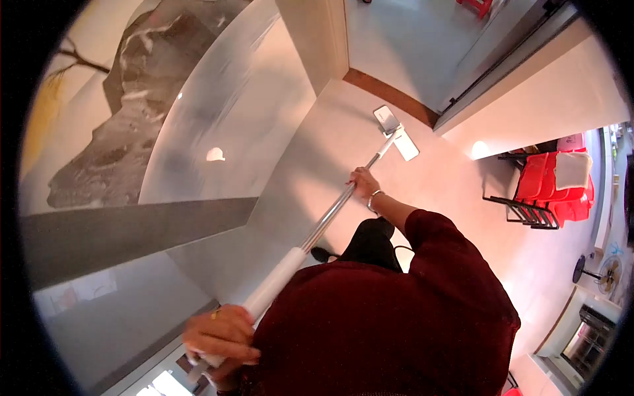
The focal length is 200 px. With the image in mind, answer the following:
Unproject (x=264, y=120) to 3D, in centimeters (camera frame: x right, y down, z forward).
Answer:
(-30.8, -37.8, 87.9)

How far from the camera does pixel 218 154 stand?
0.70m

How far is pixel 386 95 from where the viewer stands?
4.122 feet

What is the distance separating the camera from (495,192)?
1.10m

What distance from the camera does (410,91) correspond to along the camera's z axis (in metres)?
1.36

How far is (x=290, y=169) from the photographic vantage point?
4.895 ft

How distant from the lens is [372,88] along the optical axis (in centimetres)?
127.9

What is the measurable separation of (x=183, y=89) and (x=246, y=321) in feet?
1.90

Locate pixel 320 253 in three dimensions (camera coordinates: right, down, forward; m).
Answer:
(-0.062, 0.351, 1.332)

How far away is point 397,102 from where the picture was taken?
48.68 inches

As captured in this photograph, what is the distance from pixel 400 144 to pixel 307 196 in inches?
30.01

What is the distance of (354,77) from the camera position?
127.8 centimetres

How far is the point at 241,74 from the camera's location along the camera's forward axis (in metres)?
0.57

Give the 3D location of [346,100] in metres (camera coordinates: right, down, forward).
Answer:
(0.119, -0.706, 1.319)

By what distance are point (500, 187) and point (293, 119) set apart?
1521 millimetres

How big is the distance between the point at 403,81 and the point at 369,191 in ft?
4.50
